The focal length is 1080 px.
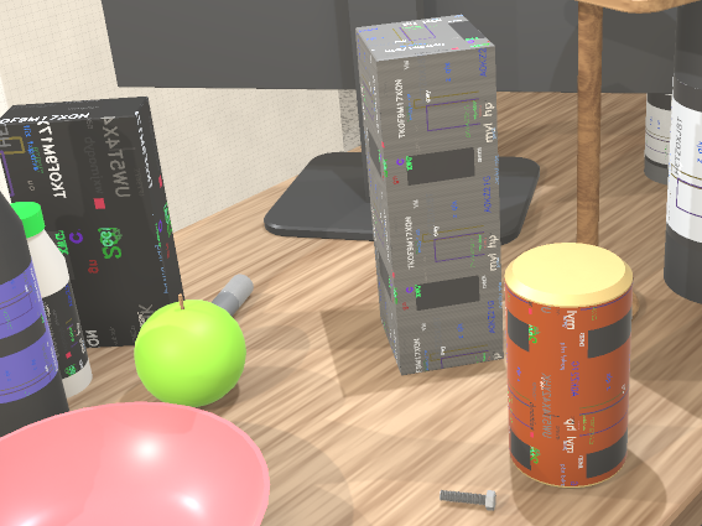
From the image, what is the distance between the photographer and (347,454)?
2.078 ft

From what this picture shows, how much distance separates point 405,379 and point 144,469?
180 millimetres

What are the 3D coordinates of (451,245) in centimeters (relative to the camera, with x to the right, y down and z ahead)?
(6.2, -1.1, 66.5)

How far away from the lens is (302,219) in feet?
2.982

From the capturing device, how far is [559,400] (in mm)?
558

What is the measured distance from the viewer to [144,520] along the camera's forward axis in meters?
0.592

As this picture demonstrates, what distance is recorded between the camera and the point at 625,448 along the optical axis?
593 millimetres

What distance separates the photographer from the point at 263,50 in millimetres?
918

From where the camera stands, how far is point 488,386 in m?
0.682

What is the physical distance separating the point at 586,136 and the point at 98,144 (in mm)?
315

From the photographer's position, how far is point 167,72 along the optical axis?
37.60 inches

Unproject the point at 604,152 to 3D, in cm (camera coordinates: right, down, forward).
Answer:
(23.9, -10.4, 100.7)

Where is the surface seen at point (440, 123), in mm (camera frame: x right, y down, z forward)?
(52, -82, 628)

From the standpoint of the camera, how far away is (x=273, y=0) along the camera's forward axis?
35.24 inches
